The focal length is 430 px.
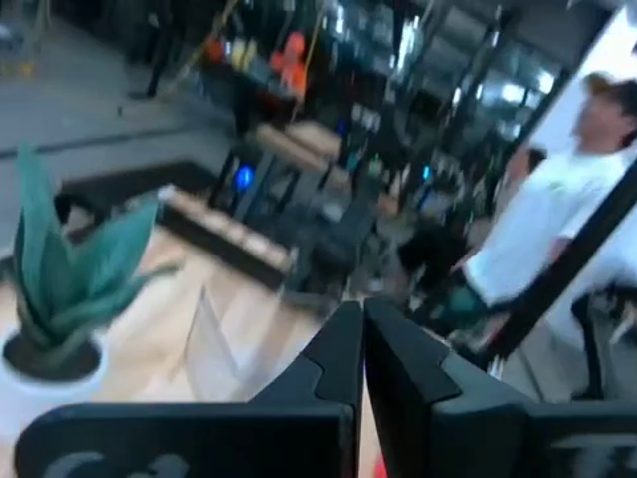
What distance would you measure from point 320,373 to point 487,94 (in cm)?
490.6

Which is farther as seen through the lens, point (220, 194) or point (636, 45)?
point (636, 45)

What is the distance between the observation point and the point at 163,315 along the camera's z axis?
2.048 feet

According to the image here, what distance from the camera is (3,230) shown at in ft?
6.244

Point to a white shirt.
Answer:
[551, 211]

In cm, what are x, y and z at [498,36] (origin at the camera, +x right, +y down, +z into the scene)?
(179.0, -201.6, 425.9)

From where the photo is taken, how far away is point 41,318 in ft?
1.160

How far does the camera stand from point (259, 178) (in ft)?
7.710

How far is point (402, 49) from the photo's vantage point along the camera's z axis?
4317mm

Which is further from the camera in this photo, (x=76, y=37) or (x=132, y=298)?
(x=76, y=37)

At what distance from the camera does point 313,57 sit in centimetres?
438.1

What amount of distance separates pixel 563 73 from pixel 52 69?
16.003 ft

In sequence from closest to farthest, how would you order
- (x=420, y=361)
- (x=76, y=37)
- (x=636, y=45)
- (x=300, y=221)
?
(x=420, y=361) → (x=300, y=221) → (x=636, y=45) → (x=76, y=37)

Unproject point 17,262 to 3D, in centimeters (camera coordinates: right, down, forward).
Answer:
(-24.5, 1.9, 34.8)

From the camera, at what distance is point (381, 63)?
434.6 cm

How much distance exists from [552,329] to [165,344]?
4604 mm

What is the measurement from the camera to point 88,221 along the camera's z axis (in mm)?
708

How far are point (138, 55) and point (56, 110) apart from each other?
1.847 m
